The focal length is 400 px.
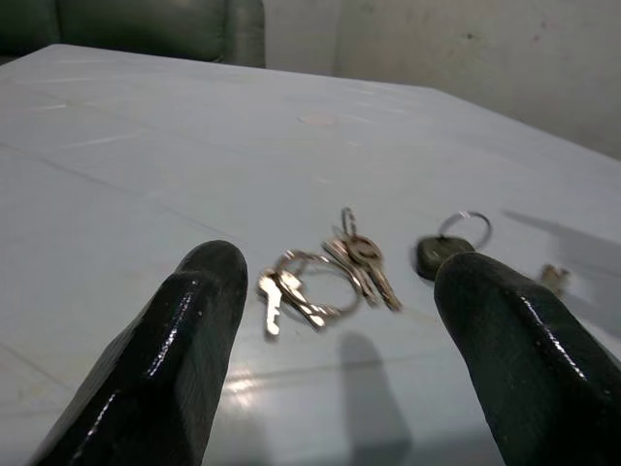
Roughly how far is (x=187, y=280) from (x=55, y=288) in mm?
138

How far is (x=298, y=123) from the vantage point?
466 millimetres

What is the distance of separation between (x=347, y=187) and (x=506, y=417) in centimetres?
24.9

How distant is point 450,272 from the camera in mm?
97

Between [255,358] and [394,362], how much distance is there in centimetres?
5.7

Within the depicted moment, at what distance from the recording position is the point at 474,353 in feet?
0.285

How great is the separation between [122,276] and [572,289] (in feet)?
0.798

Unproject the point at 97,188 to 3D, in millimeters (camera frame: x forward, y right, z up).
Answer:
(261, -145, 29)

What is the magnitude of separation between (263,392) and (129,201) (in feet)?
0.544

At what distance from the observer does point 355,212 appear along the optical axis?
0.277 meters

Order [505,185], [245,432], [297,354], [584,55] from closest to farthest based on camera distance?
[245,432], [297,354], [505,185], [584,55]

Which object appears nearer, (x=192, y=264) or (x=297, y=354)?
(x=192, y=264)

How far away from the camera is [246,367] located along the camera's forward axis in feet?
0.503

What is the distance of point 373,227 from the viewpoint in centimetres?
26.0

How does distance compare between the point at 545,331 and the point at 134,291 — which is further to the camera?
the point at 134,291

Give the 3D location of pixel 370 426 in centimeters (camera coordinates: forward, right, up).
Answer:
(13.9, 1.8, -6.8)

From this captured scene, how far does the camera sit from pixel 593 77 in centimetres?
82.3

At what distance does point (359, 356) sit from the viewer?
0.166m

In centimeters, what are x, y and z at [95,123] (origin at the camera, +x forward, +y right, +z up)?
(37.3, -20.9, 10.2)

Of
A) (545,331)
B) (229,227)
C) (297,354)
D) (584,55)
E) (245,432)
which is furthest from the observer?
(584,55)

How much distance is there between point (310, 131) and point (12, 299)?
333mm

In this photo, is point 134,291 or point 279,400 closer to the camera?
point 279,400

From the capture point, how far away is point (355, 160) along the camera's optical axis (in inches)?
14.81
